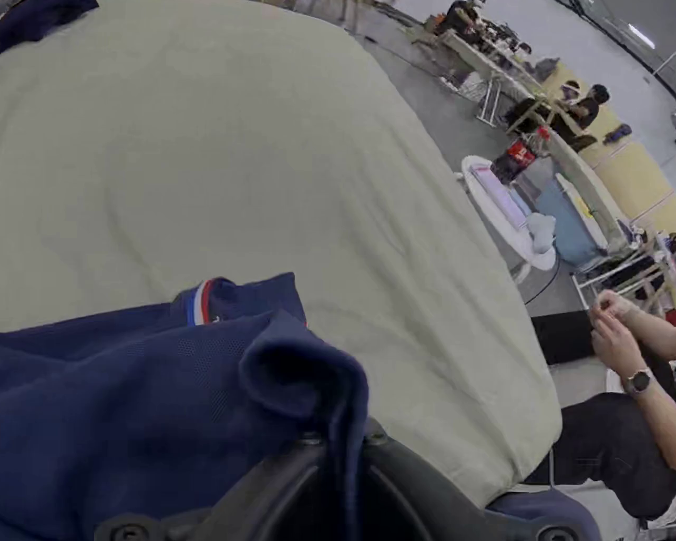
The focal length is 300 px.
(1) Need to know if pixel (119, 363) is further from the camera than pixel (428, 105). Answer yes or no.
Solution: No
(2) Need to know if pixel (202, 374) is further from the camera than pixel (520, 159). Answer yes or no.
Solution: No
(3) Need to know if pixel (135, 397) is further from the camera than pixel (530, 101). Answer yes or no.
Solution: No
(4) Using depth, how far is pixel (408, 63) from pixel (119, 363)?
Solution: 348.5 cm
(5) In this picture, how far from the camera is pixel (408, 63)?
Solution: 264.2 cm
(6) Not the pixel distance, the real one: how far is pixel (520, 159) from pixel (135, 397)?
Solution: 70.2 cm
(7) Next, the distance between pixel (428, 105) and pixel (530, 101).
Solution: 170.3 cm
